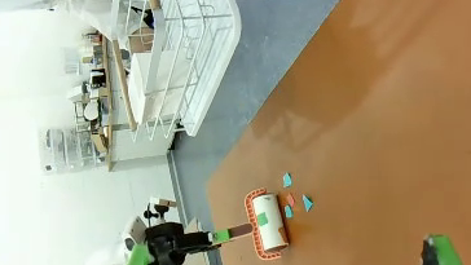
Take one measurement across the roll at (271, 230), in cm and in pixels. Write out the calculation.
True size ≈ 10.6 cm
Endpoints: (264, 196), (276, 250)
Apparent size = √((276 − 264)² + (250 − 196)²) = 55 px
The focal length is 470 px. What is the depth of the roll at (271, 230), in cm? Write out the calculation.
Depth = focal length × true size / apparent size = 470 × 10.6 / 55 = 90.6 cm
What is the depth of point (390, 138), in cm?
57.9
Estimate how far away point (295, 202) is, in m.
0.852
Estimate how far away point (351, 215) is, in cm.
67.5
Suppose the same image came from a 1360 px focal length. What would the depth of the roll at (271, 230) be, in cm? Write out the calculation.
Depth = focal length × true size / apparent size = 1360 × 10.6 / 55 = 262.1 cm
